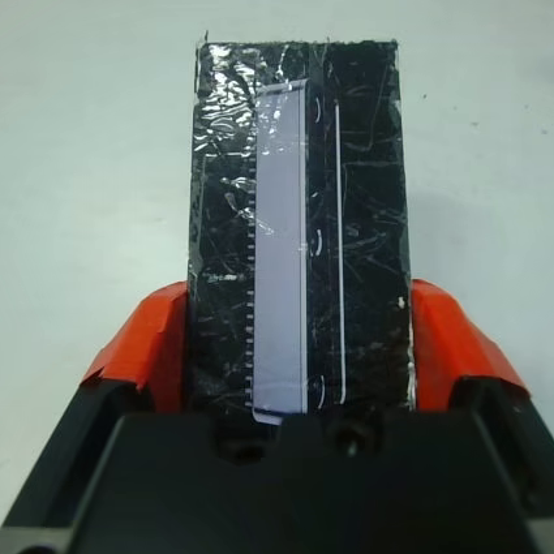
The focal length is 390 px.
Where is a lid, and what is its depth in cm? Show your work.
Location: (297, 220)
Endpoints: (190, 232), (406, 232)
Size in the image = 406 − 190 = 216 px
True size ≈ 6.0 cm
Depth = focal length × true size / size in the image = 390 × 6.0 / 216 = 10.8 cm
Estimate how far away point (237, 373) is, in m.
0.103
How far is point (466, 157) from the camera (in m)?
0.197
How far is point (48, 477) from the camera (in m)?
0.063
